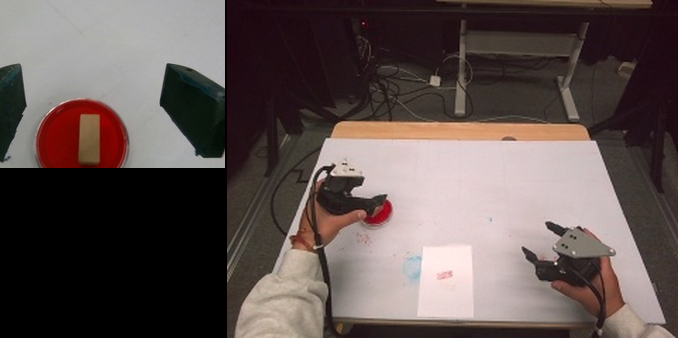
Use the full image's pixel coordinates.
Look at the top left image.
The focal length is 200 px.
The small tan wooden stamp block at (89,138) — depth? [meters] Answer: ~0.146 meters
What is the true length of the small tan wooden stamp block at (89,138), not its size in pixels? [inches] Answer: ~1.4 inches
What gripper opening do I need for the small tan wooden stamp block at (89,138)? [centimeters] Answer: ~1.5 centimeters
